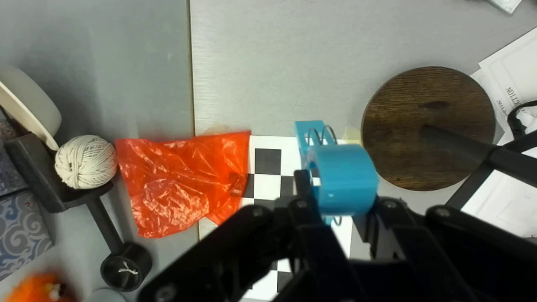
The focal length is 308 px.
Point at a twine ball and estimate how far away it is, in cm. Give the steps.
Position in the image: (86, 161)
Endpoints: (83, 135), (86, 188)
Size in the image = sqrt((86 - 83)^2 + (188 - 135)^2) = 53 px
Real size: about 7.6 cm
Distance = focal length * real size / size in the image = 308 * 7.6 / 53 = 44.2 cm
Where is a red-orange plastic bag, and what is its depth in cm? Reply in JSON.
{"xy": [175, 180], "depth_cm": 46.5}
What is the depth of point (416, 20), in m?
0.400
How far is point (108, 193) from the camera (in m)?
0.502
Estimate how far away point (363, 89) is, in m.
0.427
